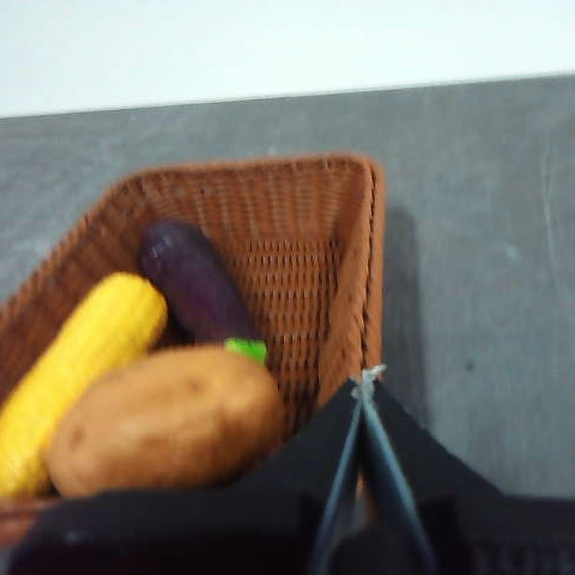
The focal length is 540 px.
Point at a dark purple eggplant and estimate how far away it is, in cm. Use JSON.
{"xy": [193, 289], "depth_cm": 29.3}
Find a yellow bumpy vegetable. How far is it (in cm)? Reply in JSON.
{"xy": [78, 373], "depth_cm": 24.4}
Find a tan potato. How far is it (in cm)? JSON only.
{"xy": [169, 419], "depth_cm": 20.3}
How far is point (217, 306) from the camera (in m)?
0.285
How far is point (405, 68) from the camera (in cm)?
66.7
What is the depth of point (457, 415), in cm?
27.4
